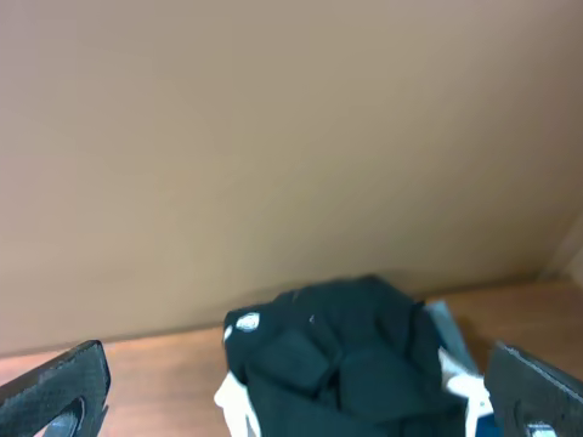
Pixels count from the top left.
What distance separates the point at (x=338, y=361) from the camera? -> 35.7 cm
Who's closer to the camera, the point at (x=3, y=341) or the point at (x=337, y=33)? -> the point at (x=337, y=33)
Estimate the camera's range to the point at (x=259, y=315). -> 40.6 cm
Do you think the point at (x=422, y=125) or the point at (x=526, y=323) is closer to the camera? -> the point at (x=422, y=125)
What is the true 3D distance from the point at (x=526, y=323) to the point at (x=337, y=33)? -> 48.5 cm
